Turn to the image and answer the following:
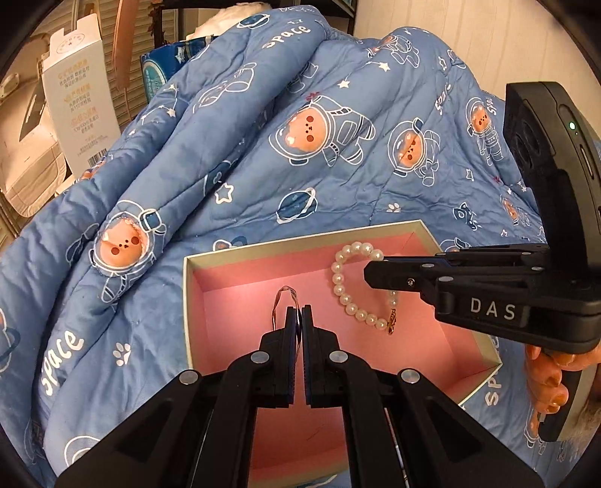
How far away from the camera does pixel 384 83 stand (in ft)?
0.621

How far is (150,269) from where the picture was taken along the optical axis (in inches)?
6.94

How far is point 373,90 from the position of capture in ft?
0.630

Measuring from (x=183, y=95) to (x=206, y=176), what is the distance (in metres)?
0.150

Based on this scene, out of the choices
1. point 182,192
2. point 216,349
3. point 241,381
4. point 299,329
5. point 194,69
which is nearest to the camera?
point 241,381

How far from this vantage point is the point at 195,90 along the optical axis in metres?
0.217

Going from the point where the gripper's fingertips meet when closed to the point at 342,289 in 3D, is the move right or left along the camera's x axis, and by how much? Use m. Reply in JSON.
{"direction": "right", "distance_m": 0.036}

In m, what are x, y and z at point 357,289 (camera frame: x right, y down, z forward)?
(0.050, 0.032, 0.195)

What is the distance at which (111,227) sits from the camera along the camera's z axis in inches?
5.63

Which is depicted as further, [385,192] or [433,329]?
[385,192]

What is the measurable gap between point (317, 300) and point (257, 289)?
50 mm

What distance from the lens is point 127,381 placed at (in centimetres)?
11.5

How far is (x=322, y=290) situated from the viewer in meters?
0.192

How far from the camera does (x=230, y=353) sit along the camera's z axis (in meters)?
0.151

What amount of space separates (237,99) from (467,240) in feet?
1.045

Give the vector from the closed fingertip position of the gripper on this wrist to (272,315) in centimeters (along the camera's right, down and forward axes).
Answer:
(-2.1, 1.4, 4.4)

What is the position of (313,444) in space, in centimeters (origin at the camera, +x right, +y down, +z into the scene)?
(0.9, 13.0, 11.6)

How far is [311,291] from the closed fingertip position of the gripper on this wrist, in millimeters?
61

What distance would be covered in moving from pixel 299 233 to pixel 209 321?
4.70 inches

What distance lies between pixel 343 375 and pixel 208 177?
7.32 inches

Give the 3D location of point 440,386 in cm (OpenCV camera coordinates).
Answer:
(11.8, 11.3, 14.3)

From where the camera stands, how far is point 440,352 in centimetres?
16.3

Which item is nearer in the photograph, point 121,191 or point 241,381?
point 241,381

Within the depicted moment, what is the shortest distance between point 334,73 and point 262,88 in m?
0.109

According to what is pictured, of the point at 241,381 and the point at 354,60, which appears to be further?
the point at 354,60

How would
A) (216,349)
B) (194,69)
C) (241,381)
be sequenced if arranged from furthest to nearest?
(194,69) > (216,349) > (241,381)

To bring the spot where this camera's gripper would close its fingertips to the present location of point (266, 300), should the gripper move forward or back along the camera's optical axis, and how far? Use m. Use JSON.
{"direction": "forward", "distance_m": 0.051}
